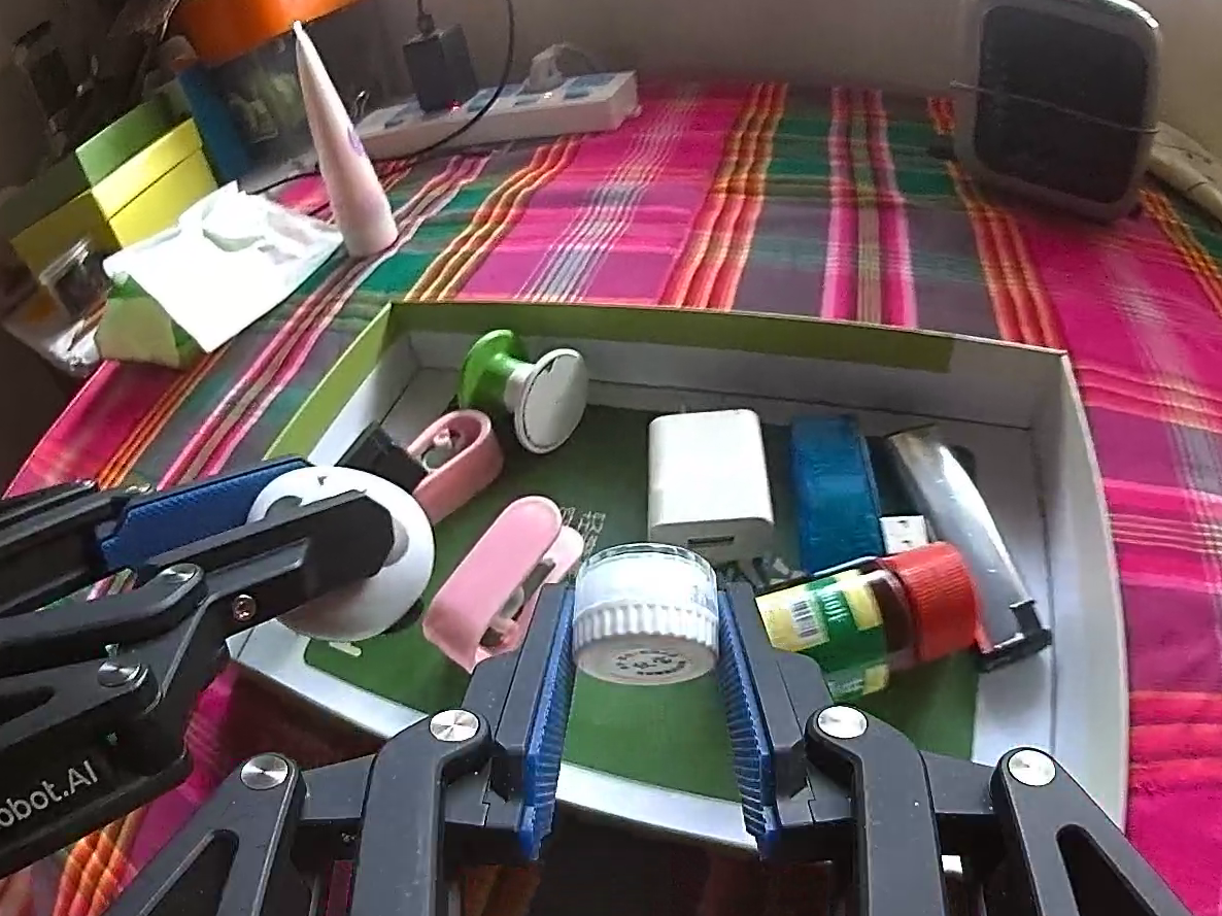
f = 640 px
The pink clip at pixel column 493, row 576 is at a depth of 0.153 m.
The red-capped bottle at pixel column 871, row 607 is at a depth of 0.125 m.
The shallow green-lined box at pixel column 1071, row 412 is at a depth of 0.151 m.
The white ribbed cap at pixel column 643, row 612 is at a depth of 0.104 m.
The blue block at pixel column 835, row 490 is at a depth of 0.165 m.
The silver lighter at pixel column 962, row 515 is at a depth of 0.158 m.
